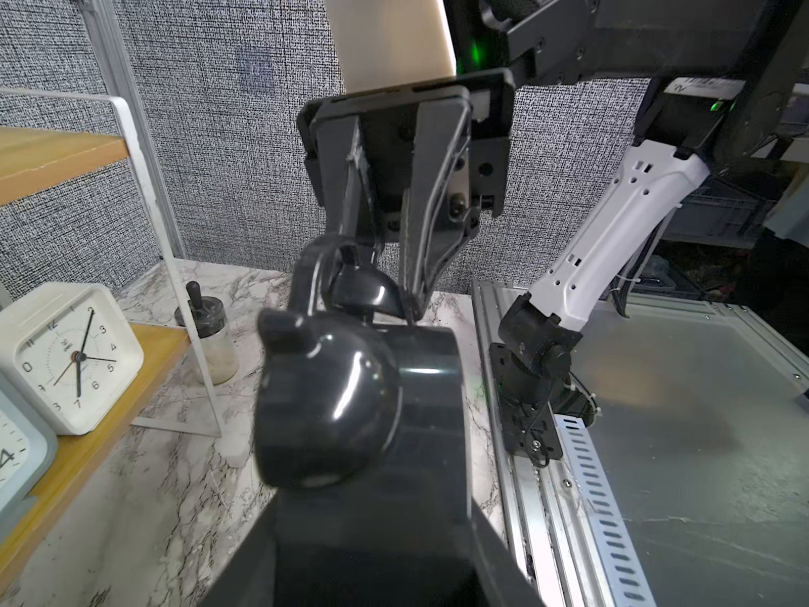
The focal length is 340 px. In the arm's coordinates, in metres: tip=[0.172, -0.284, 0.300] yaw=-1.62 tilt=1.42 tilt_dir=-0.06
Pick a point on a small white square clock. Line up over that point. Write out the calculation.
Small white square clock: at (60, 340)
Spot straight below the gripper: (366, 500)
Error right in the image: about -0.208 m
Error up in the image: about 0.131 m
Image right, in the arm's axes = (cos(yaw), sin(yaw)) = (cos(-1.62), sin(-1.62)) = (-0.049, -0.999)
Image up, in the arm's axes = (-sin(yaw), cos(yaw)) = (0.999, -0.049)
Move = error right * image right + error up * image up = -0.208 * (-0.049, -0.999) + 0.131 * (0.999, -0.049) = (0.141, 0.201) m
Target = tip + move = (0.172, -0.284) + (0.141, 0.201) = (0.313, -0.083) m
Distance to move = sqrt(0.141^2 + 0.201^2) = 0.246 m
Lined up before the move (within 0.02 m)? 0.246 >= 0.02, so no
